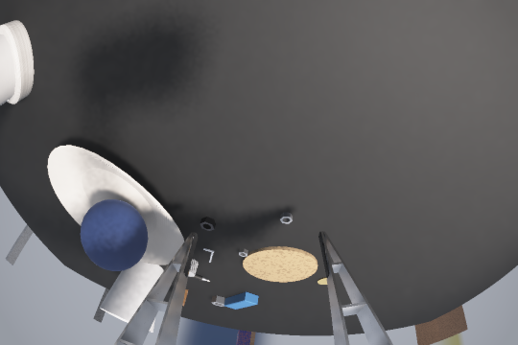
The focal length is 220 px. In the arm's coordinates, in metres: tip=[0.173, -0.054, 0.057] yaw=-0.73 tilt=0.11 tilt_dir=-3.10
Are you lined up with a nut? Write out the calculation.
Nut: at (287, 218)
Going straight down, the gripper lands at: (262, 197)
Gap right in the image ≈ 0.021 m
Gap up in the image ≈ -0.024 m
Image right, in the arm's axes = (cos(yaw), sin(yaw)) = (cos(-0.73), sin(-0.73)) = (0.745, -0.667)
Image up, in the arm's axes = (-sin(yaw), cos(yaw)) = (0.667, 0.745)
Move = gap right × image right + gap up × image up = 0.021 × (0.745, -0.667) + (-0.024) × (0.667, 0.745) = (0.000, -0.032) m
Target = tip + move = (0.173, -0.054) + (0.000, -0.032) = (0.173, -0.086) m
Distance to move = √(0.000² + (-0.032)²) = 0.032 m
Lined up (within 0.02 m)? 0.032 ≥ 0.02, so no
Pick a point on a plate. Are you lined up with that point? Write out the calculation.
Plate: at (102, 183)
Going straight down, the gripper lands at: (262, 197)
Gap right in the image ≈ -0.167 m
Gap up in the image ≈ 0.009 m
Image right, in the arm's axes = (cos(yaw), sin(yaw)) = (cos(-0.73), sin(-0.73)) = (0.745, -0.667)
Image up, in the arm's axes = (-sin(yaw), cos(yaw)) = (0.667, 0.745)
Move = gap right × image right + gap up × image up = -0.167 × (0.745, -0.667) + 0.009 × (0.667, 0.745) = (-0.118, 0.118) m
Target = tip + move = (0.173, -0.054) + (-0.118, 0.118) = (0.055, 0.064) m
Distance to move = √((-0.118)² + 0.118²) = 0.167 m
Lined up (within 0.02 m)? 0.167 ≥ 0.02, so no
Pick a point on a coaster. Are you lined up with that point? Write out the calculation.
Coaster: at (280, 264)
Going straight down, the gripper lands at: (262, 197)
Gap right in the image ≈ 0.017 m
Gap up in the image ≈ -0.106 m
Image right, in the arm's axes = (cos(yaw), sin(yaw)) = (cos(-0.73), sin(-0.73)) = (0.745, -0.667)
Image up, in the arm's axes = (-sin(yaw), cos(yaw)) = (0.667, 0.745)
Move = gap right × image right + gap up × image up = 0.017 × (0.745, -0.667) + (-0.106) × (0.667, 0.745) = (-0.058, -0.090) m
Target = tip + move = (0.173, -0.054) + (-0.058, -0.090) = (0.115, -0.144) m
Distance to move = √((-0.058)² + (-0.090)²) = 0.107 m
Lined up (within 0.02 m)? 0.107 ≥ 0.02, so no
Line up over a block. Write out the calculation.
Block: at (241, 300)
Going straight down, the gripper lands at: (262, 197)
Gap right in the image ≈ -0.044 m
Gap up in the image ≈ -0.236 m
Image right, in the arm's axes = (cos(yaw), sin(yaw)) = (cos(-0.73), sin(-0.73)) = (0.745, -0.667)
Image up, in the arm's axes = (-sin(yaw), cos(yaw)) = (0.667, 0.745)
Move = gap right × image right + gap up × image up = -0.044 × (0.745, -0.667) + (-0.236) × (0.667, 0.745) = (-0.190, -0.146) m
Target = tip + move = (0.173, -0.054) + (-0.190, -0.146) = (-0.017, -0.200) m
Distance to move = √((-0.190)² + (-0.146)²) = 0.240 m
Lined up already (within 0.02 m)? 0.240 ≥ 0.02, so no
